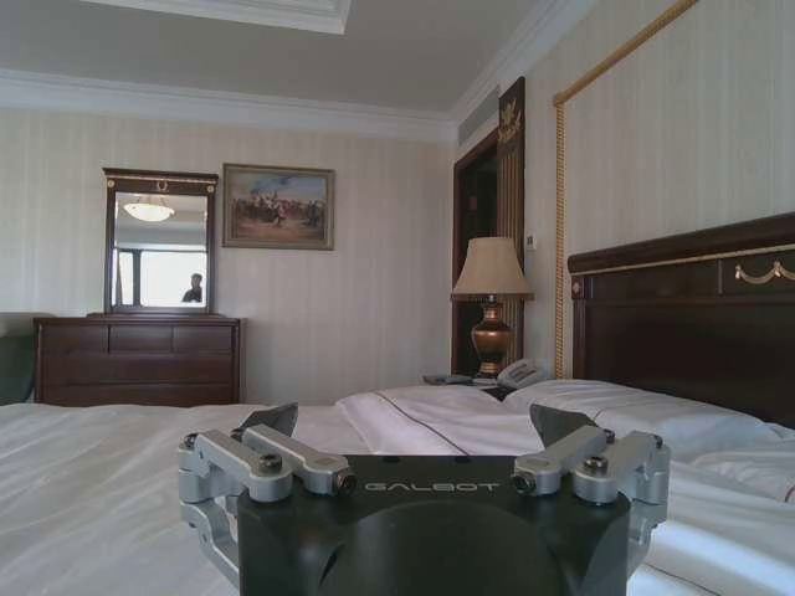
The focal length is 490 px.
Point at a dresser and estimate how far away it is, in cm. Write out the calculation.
Location: (95, 359)
Edges: (36, 359), (239, 361)
Size in pixels = sqrt((239 - 36)^2 + (361 - 359)^2) = 203 px
Real size ≈ 115.5 cm
Distance from the camera = focal length * real size / size in pixels = 490 * 115.5 / 203 = 278.8 cm
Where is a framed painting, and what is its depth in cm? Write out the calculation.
Location: (277, 207)
Edges: (225, 205), (333, 209)
Size in pixels = sqrt((333 - 225)^2 + (209 - 205)^2) = 108 px
Real size ≈ 78.4 cm
Distance from the camera = focal length * real size / size in pixels = 490 * 78.4 / 108 = 355.7 cm
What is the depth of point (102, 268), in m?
3.34
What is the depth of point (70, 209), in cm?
330.6
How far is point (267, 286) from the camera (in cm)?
359.0
